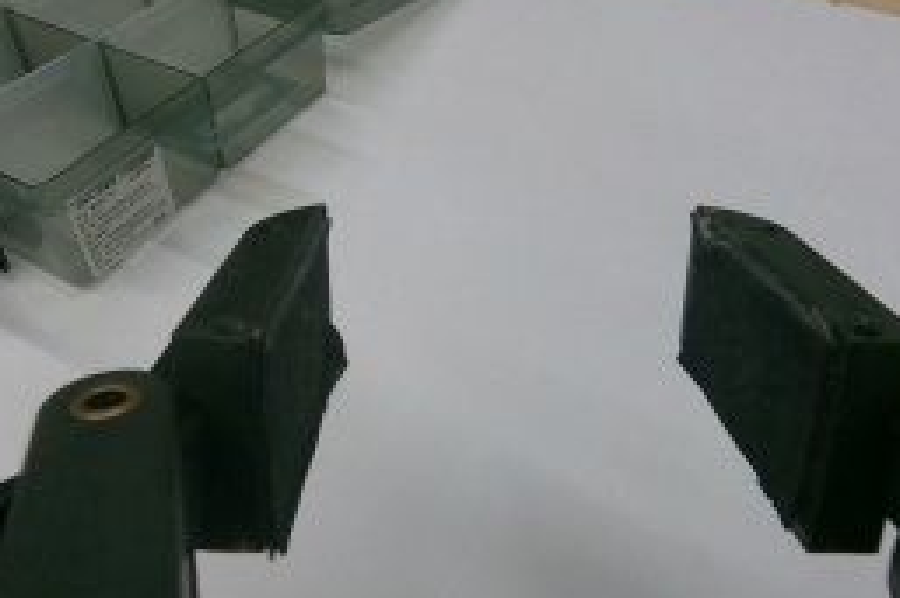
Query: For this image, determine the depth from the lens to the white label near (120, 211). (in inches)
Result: Maybe 8.9 inches.
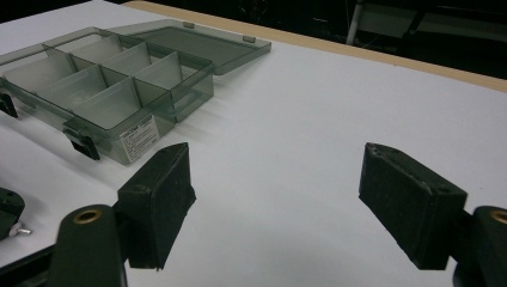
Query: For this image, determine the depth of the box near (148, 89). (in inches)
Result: Maybe 9.4 inches.
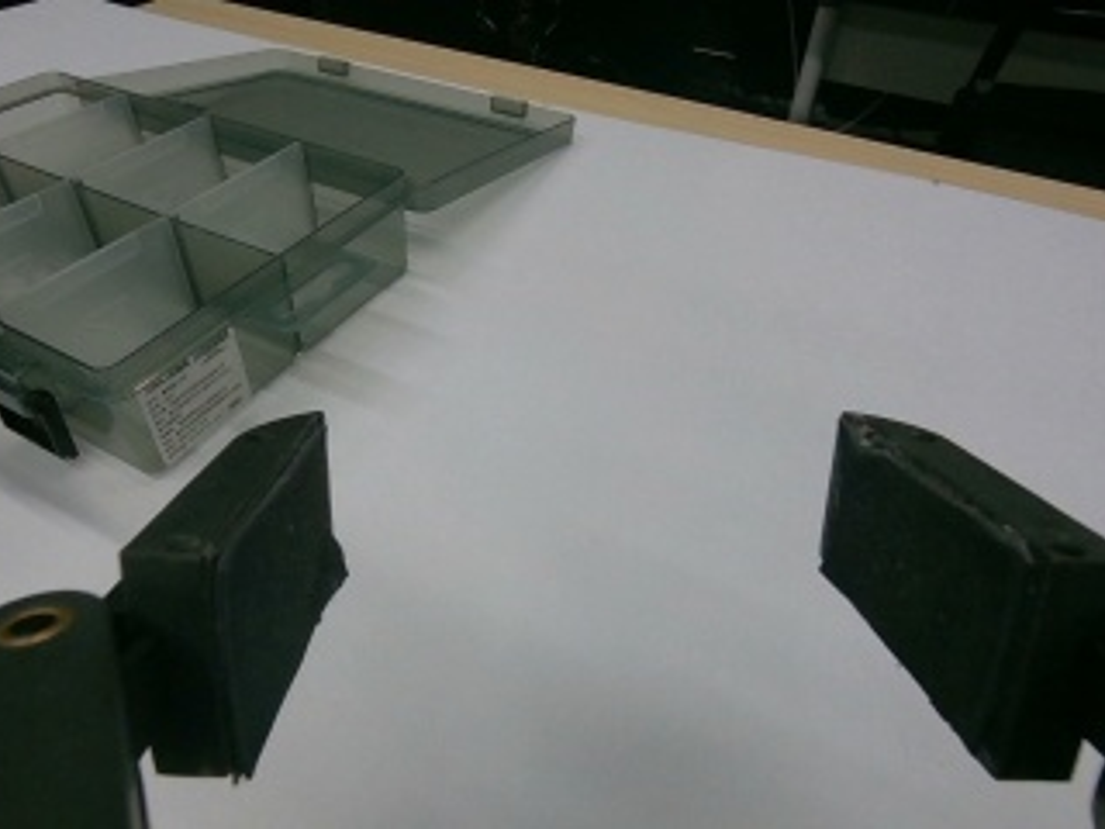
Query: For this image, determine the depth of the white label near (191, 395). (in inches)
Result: Maybe 8.3 inches.
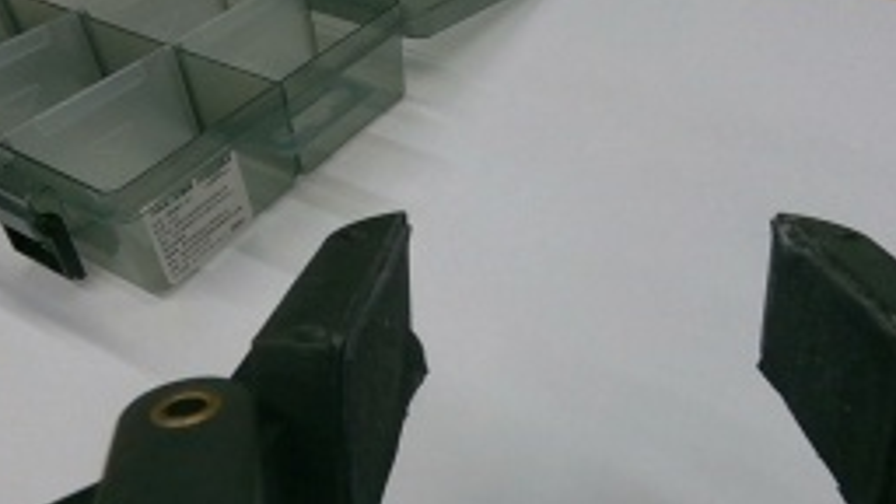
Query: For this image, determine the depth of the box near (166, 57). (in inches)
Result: Maybe 9.9 inches.
